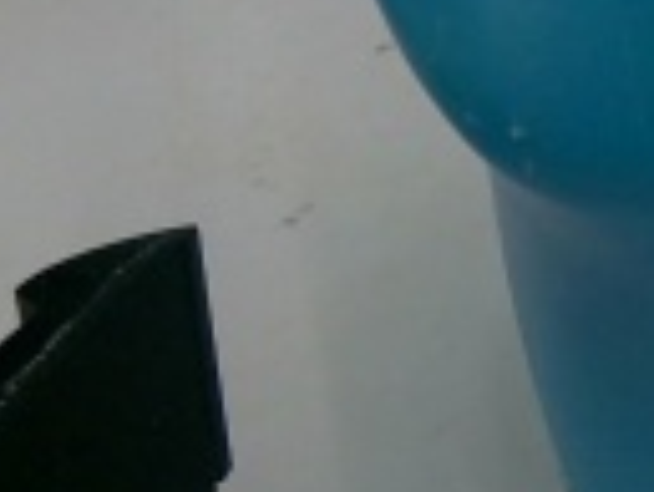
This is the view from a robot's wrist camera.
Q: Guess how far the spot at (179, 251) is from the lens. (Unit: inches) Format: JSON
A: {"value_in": 3.8}
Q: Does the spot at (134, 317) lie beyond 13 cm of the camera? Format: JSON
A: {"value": false}
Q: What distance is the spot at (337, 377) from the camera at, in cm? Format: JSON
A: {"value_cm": 22.7}
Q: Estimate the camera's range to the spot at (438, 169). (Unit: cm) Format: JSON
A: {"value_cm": 24.8}
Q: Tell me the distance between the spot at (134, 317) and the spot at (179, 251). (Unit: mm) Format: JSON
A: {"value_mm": 9}
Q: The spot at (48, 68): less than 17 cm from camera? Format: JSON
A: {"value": false}
